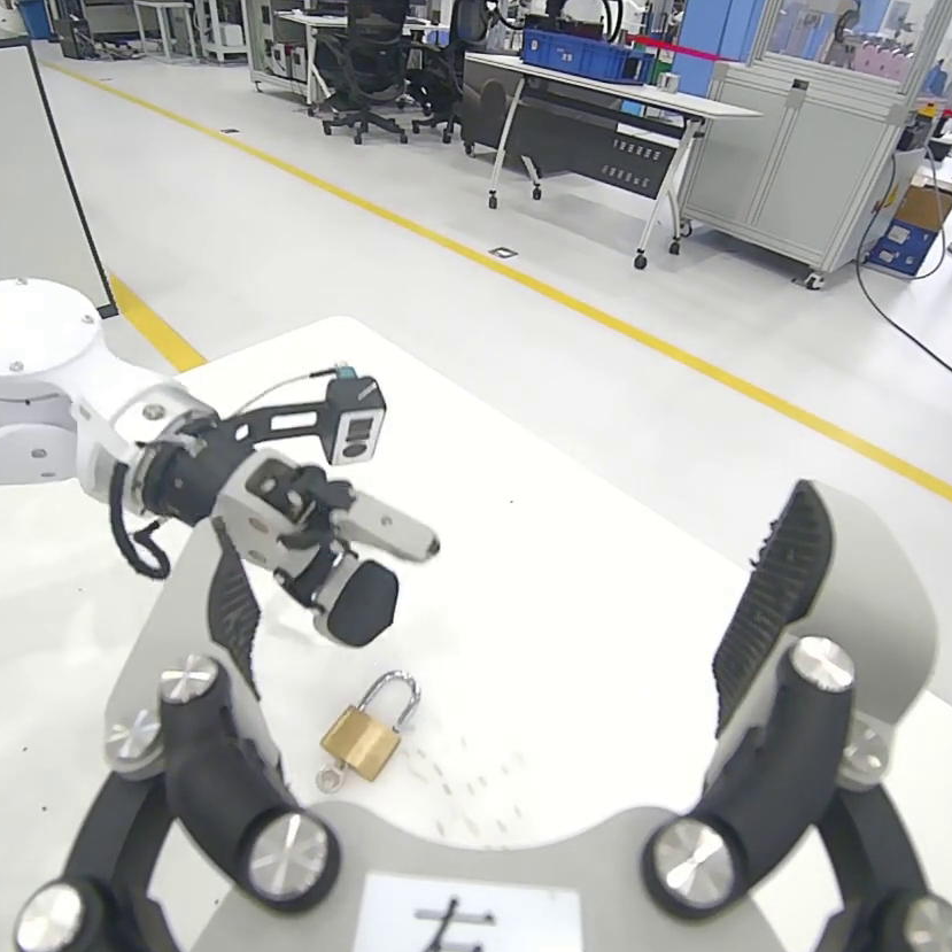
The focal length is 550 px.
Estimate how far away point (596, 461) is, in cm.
178.5
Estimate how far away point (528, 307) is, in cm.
255.3
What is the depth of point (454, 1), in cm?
440.1
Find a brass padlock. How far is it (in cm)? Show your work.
Position in the image: (356, 742)
Edge pixels: (342, 715), (393, 752)
Span in pixels = sqrt((393 - 342)**2 + (752 - 715)**2) = 63 px
True span ~ 4.4 cm
Distance = focal length * true span / span in pixels = 550 * 4.4 / 63 = 38.4 cm
